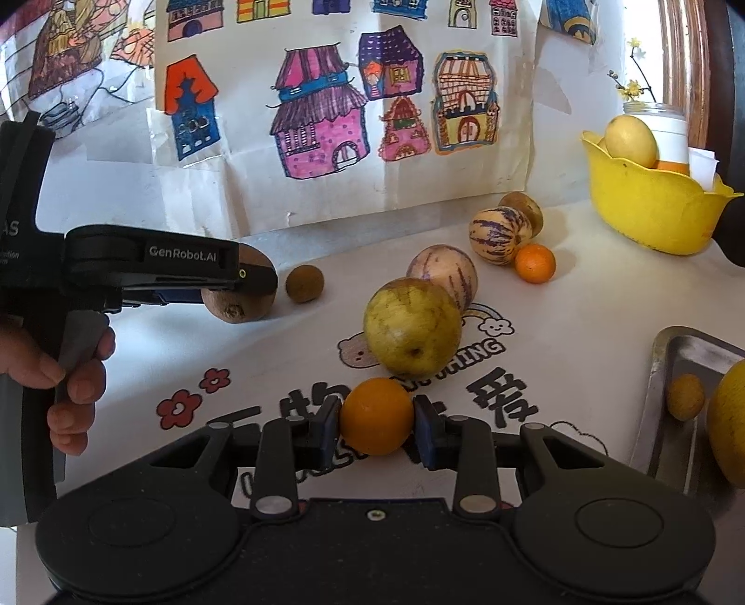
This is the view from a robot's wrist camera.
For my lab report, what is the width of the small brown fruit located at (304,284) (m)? That'd be about 0.030 metres.
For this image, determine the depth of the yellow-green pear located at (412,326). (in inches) Maybe 6.3 inches.
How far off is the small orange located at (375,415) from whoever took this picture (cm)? Looks like 12.4 centimetres.
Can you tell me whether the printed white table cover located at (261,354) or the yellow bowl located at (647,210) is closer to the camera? The printed white table cover sits closer.
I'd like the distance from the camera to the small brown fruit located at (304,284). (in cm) About 24.9 centimetres from the camera.
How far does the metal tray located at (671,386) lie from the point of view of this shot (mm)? Depth: 143 millimetres.
